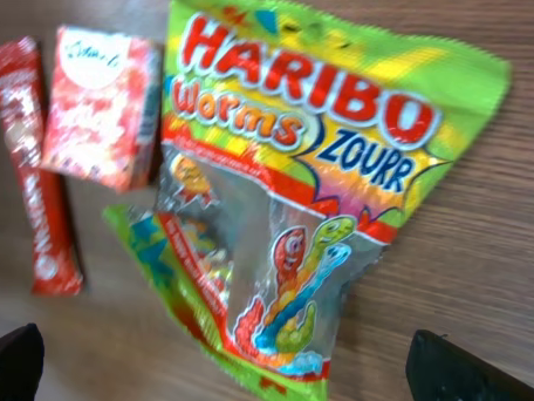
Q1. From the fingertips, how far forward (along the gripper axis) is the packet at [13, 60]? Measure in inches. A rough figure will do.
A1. 7 in

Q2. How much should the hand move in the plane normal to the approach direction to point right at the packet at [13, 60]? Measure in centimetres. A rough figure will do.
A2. left: 13 cm, then up: 6 cm

